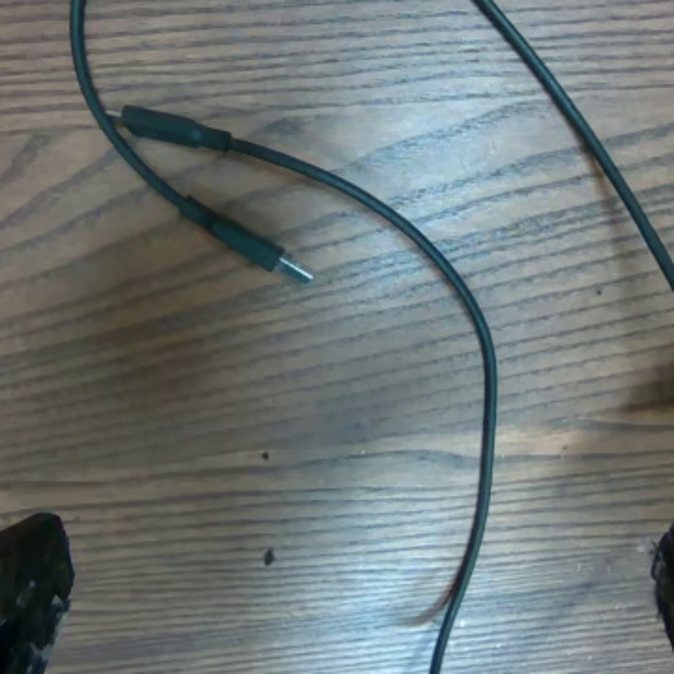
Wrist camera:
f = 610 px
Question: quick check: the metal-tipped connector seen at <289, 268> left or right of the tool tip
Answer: Left.

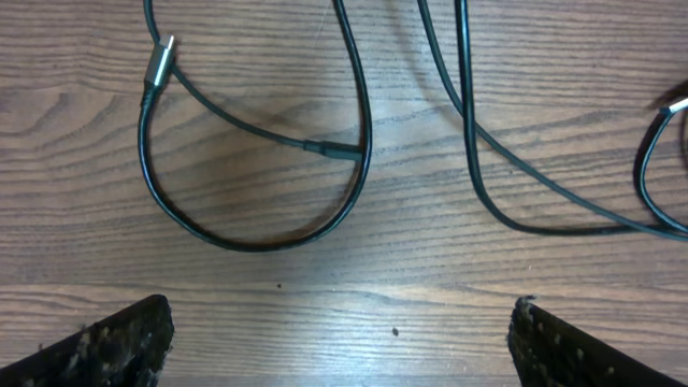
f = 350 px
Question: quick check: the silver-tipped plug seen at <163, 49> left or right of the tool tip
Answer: Left.

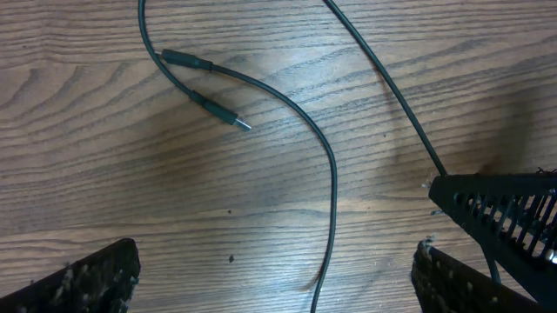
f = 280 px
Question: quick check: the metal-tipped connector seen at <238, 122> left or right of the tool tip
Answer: Left.

